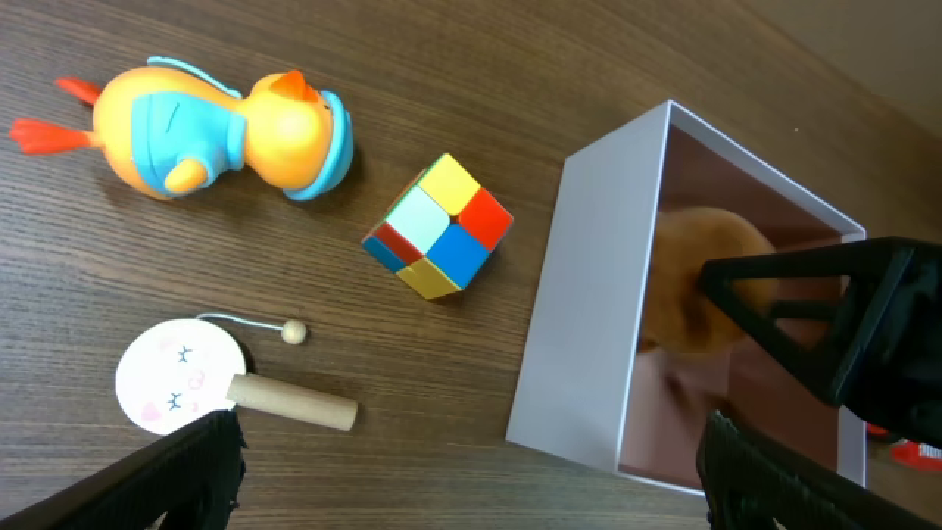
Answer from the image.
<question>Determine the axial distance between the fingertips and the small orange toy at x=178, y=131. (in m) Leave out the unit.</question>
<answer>0.119</answer>
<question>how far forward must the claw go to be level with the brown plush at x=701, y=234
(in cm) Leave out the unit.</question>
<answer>18.2</answer>
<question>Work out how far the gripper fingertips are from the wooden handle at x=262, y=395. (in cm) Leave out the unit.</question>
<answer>15.5</answer>
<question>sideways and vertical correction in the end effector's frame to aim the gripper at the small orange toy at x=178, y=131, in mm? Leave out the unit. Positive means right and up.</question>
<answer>-115, 38</answer>
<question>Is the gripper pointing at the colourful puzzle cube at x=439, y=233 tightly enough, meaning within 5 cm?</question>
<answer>Yes.</answer>
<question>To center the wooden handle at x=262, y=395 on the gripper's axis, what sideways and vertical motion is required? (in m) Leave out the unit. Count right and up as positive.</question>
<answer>-0.094, -0.075</answer>
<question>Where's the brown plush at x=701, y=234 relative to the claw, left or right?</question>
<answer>right</answer>
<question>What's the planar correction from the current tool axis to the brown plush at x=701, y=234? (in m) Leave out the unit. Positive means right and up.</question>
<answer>0.132, -0.032</answer>
